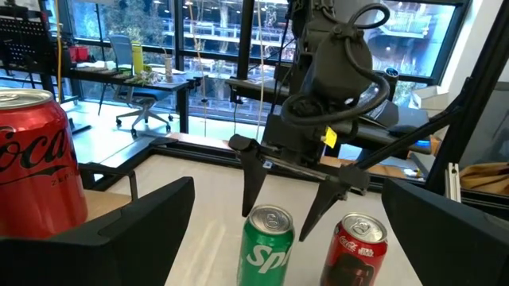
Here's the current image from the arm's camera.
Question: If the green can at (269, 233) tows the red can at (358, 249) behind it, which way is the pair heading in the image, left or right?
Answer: left

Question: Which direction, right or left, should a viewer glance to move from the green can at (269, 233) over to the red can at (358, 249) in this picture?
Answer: right

